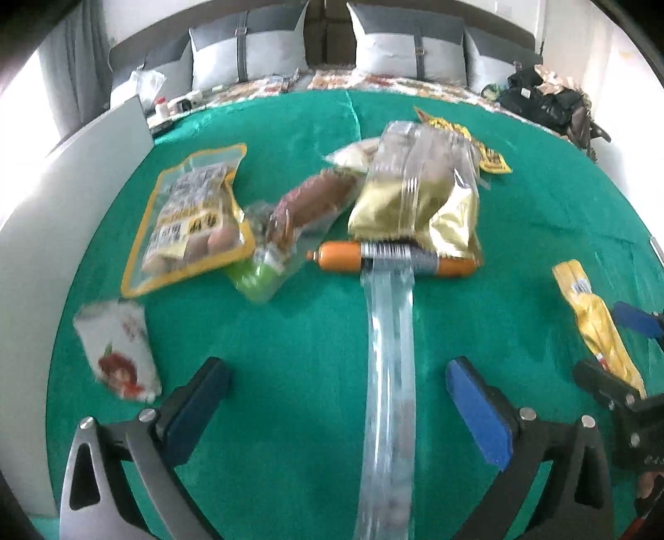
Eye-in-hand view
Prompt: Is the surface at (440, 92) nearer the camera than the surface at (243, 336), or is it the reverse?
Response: Weighing the surface at (440, 92) against the surface at (243, 336) for camera distance, the nearer is the surface at (243, 336).

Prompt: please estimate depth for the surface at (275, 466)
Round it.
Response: The surface at (275, 466) appears at a camera distance of 9cm.

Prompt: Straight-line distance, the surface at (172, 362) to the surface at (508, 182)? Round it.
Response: Taking depth into account, the surface at (172, 362) and the surface at (508, 182) are 32cm apart.

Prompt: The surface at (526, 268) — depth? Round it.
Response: The depth of the surface at (526, 268) is 15cm.

